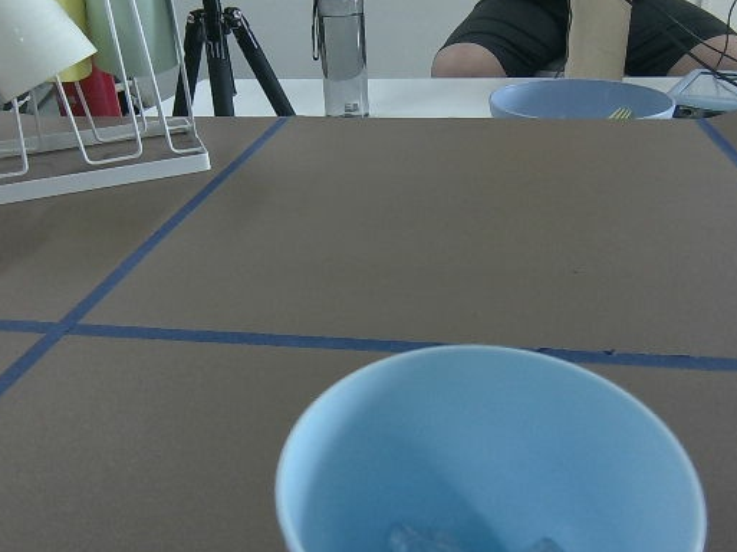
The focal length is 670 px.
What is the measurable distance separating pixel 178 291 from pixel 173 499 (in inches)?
6.22

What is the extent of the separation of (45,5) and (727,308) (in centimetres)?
47.4

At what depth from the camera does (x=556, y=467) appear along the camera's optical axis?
15.9cm

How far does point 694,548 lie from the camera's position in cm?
12.5

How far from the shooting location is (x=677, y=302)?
337 mm

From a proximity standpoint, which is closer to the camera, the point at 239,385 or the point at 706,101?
the point at 239,385

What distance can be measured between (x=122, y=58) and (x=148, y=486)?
398mm

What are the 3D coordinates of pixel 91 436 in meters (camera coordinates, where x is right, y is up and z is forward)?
(-0.111, -0.064, 0.270)

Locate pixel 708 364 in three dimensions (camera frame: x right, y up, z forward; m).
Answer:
(0.150, -0.039, 0.289)

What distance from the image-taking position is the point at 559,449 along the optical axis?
15.7 centimetres

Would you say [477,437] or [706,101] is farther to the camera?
[706,101]

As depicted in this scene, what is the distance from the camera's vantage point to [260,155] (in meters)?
0.583

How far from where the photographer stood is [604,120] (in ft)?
2.062

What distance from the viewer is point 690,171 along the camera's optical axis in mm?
500

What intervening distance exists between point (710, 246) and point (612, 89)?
45.7 cm

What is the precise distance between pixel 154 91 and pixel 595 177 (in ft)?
1.186

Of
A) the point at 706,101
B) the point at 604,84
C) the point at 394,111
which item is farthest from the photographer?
the point at 394,111

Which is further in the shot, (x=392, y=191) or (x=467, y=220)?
(x=392, y=191)

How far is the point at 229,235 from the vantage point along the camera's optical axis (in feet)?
1.437

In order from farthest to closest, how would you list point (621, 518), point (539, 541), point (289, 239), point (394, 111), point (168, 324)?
point (394, 111) > point (289, 239) > point (168, 324) > point (539, 541) > point (621, 518)

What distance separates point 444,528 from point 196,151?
0.454 metres

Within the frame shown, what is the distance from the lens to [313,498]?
6.15 inches

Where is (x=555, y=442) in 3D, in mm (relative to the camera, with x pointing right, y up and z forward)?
(44, -39, 157)
